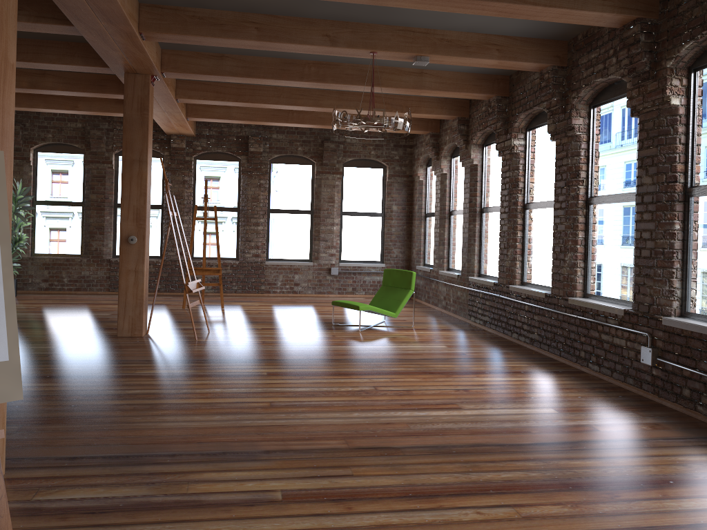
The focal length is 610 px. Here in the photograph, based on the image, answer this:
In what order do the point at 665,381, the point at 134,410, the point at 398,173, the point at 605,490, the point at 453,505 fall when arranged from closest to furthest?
the point at 453,505
the point at 605,490
the point at 134,410
the point at 665,381
the point at 398,173

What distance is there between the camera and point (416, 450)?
12.0 ft

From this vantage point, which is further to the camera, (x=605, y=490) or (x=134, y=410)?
(x=134, y=410)

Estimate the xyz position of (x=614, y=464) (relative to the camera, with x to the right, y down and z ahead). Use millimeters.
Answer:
(1503, 1311, 3526)

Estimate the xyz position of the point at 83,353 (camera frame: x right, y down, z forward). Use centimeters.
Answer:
(-272, 118, 614)

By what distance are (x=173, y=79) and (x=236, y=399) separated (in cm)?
529

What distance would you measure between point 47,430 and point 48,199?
9000 millimetres

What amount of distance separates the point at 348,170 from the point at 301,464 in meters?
9.64

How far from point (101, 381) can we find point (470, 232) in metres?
5.91

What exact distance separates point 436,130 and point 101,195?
6.43m

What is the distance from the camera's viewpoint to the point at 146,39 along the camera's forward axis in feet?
19.6

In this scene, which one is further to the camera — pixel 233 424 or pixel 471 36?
pixel 471 36

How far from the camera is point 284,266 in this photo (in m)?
12.3

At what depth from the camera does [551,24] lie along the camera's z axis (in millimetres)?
5982

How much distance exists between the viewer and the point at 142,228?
7.16 m

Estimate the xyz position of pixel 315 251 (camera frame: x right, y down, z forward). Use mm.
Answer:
(-778, 301, 12417)

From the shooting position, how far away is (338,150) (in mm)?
12389

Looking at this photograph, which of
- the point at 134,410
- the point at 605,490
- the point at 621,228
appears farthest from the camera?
the point at 621,228

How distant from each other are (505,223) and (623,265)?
93.6 inches

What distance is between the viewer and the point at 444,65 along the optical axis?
24.7 feet

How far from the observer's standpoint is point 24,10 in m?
5.56

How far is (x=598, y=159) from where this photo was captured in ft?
20.5

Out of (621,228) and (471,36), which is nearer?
(621,228)
